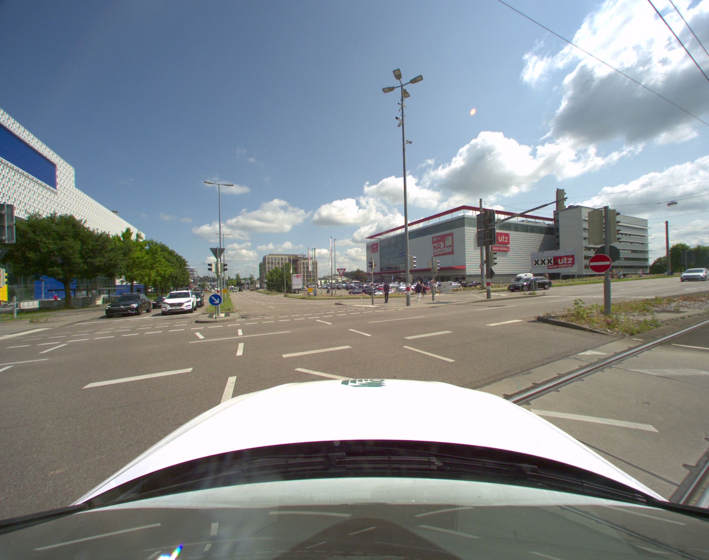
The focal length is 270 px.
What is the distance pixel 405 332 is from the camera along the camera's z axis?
7.62 metres

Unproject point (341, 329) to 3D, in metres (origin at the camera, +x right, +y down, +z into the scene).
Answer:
(-0.61, 1.68, 8.92)

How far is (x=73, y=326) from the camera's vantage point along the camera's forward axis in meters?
15.0

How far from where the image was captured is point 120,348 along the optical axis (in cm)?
764

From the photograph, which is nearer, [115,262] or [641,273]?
[115,262]

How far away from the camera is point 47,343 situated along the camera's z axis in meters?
9.28

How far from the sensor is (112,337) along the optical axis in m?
9.60

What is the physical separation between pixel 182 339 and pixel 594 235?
45.4 ft

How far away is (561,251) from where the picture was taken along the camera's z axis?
161 feet

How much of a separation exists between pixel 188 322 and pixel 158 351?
722cm

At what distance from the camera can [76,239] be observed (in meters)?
30.8

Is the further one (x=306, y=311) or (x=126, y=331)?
(x=306, y=311)

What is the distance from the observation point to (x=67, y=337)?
1047cm

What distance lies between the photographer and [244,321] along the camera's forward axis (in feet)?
41.8

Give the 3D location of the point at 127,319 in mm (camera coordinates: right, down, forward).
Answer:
(-14812, 2607, 16922)

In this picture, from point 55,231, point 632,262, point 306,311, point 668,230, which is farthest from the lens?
point 668,230

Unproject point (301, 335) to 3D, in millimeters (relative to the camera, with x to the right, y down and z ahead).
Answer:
(-1760, 1700, 7998)

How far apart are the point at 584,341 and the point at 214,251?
681 inches

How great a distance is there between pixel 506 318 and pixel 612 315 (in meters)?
2.78

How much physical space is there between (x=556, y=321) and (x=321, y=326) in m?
7.37

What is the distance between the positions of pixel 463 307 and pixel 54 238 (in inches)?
1617

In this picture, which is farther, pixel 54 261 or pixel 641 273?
pixel 641 273

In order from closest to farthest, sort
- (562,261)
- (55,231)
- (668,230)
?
(55,231)
(562,261)
(668,230)
